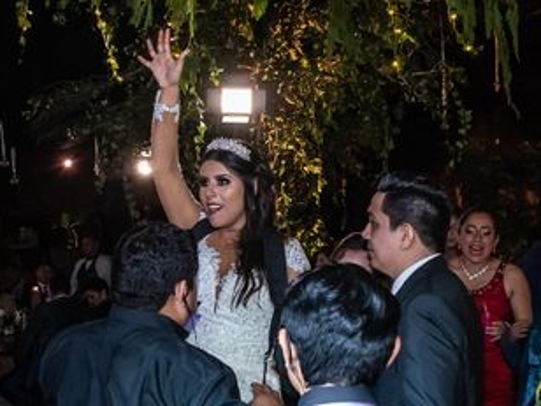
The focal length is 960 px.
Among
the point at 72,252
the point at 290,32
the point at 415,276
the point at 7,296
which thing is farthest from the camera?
the point at 72,252

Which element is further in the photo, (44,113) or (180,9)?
(44,113)

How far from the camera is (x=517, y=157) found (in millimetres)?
12976

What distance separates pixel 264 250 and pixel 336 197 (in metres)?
7.31

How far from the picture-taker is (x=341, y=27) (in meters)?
4.62

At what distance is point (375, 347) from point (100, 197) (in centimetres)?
1578

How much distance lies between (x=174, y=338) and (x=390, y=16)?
14.5ft

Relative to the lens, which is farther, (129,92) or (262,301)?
(129,92)

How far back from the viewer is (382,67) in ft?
28.9

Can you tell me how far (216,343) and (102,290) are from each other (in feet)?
18.7

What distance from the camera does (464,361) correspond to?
10.7ft

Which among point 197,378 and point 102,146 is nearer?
point 197,378

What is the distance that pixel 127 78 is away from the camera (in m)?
9.38

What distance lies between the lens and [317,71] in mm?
8810

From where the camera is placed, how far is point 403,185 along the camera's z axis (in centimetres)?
354

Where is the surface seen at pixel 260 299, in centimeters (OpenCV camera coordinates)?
(-4, 38, 370)

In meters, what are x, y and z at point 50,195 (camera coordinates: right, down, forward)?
(-4.60, -0.15, 19.83)

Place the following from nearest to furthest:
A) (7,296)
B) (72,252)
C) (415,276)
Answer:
1. (415,276)
2. (7,296)
3. (72,252)

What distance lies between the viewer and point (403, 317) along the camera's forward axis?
10.4ft

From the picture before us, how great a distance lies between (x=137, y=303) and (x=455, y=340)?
1.10m

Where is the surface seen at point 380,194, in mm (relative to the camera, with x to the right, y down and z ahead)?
(408, -31, 3591)

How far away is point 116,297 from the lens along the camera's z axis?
9.35 feet

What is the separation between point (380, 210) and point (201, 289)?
0.76 m
